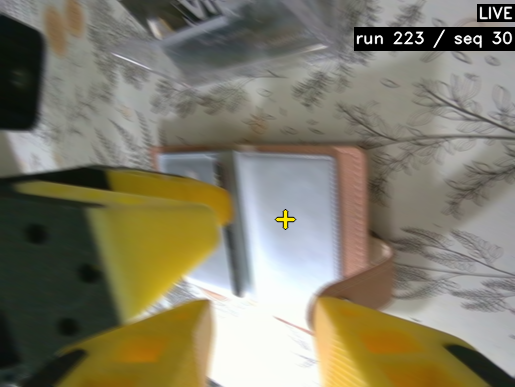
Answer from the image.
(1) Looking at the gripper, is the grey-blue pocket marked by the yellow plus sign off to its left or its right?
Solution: right
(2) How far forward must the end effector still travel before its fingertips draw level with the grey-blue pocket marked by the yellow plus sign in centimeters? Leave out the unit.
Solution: 6.6
